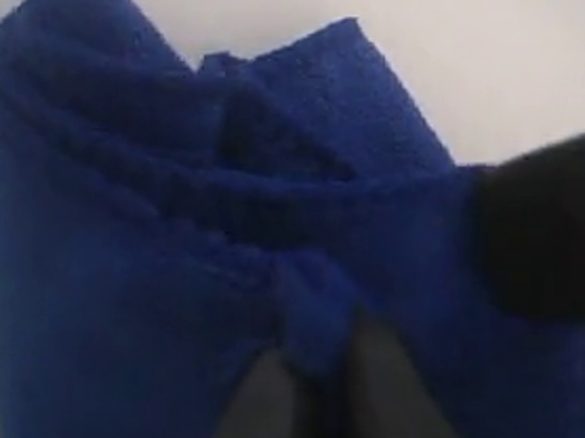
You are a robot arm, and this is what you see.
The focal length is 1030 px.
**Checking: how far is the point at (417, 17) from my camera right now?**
25.7 cm

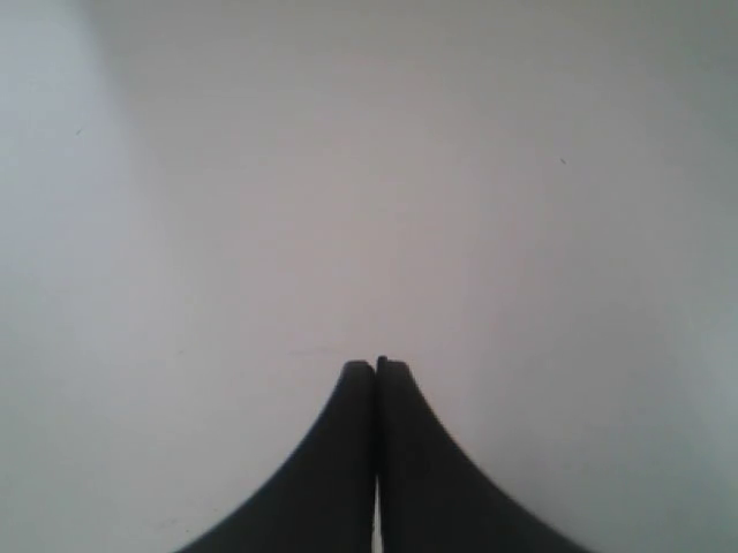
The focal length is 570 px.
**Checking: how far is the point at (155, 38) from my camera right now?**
55.5 cm

